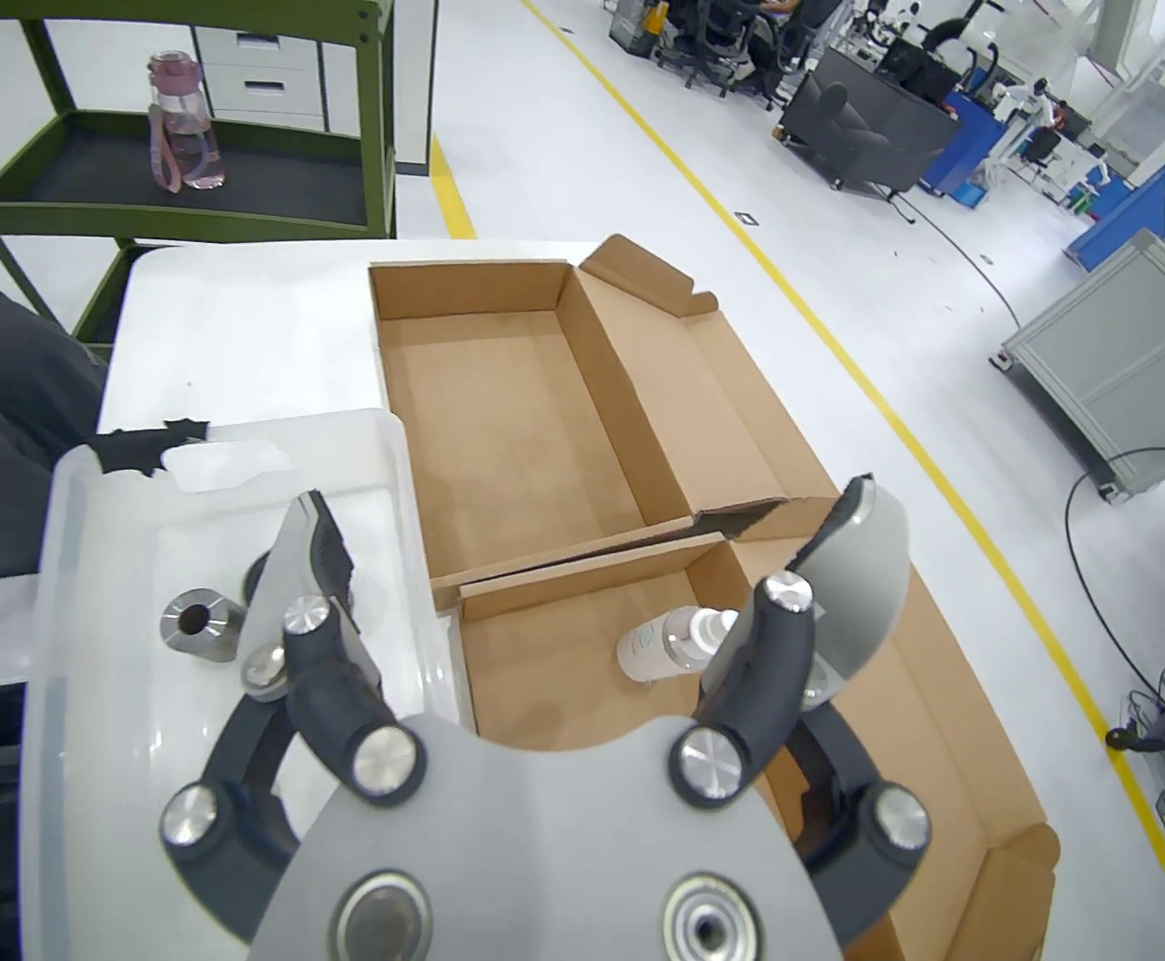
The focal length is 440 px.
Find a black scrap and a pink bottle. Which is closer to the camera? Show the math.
Black scrap: pixel (151, 444), depth ≈ 25.6 cm
Pink bottle: pixel (180, 117), depth ≈ 70.3 cm
Depths: 25.6 < 70.3
Closer to the camera: black scrap
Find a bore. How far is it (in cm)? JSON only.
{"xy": [195, 622], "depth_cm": 26.1}
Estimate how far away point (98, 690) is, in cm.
26.0
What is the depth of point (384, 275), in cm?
42.6
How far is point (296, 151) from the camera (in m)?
0.911
